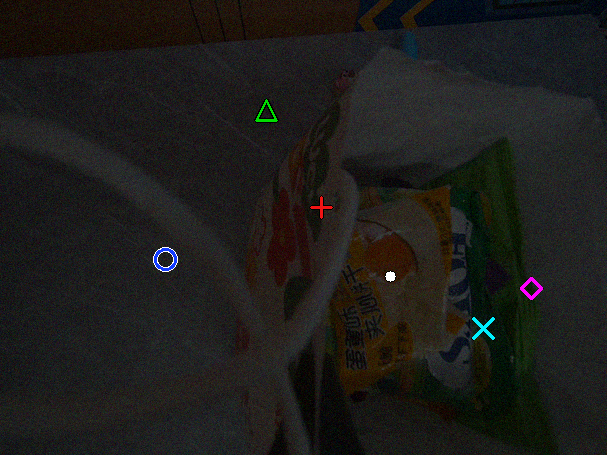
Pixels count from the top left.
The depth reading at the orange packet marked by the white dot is 13.0 cm.
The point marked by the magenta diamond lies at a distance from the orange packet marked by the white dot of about 9.0 cm.
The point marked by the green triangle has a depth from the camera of 40.7 cm.
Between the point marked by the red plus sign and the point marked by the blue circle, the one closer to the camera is the point marked by the red plus sign.
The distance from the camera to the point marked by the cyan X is 14.4 cm.
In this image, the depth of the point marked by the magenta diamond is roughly 14.3 cm.
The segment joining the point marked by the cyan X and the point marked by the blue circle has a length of 34.9 cm.
